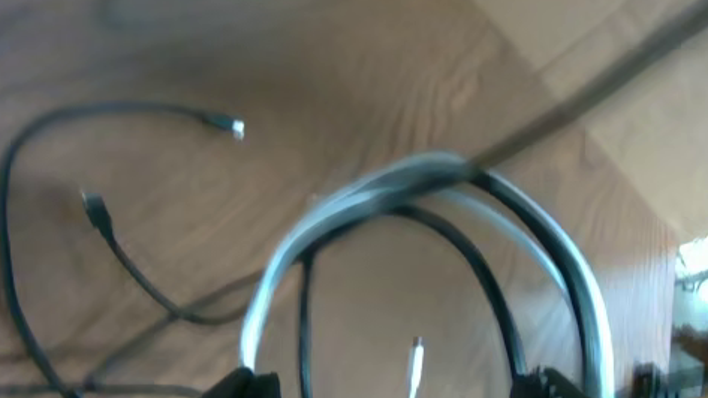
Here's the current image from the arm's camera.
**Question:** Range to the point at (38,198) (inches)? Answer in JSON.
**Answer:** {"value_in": 12.5}

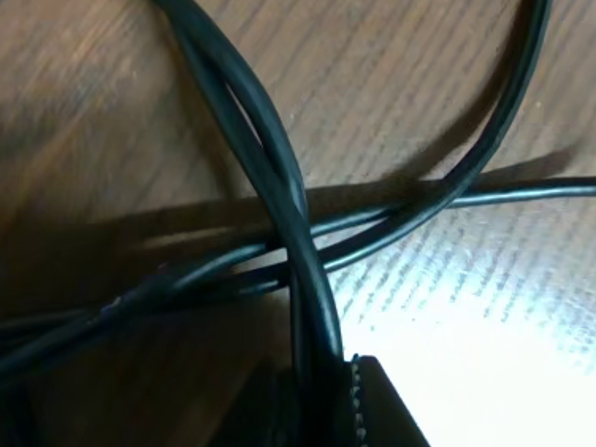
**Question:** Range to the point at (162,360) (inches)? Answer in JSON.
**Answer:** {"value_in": 3.9}

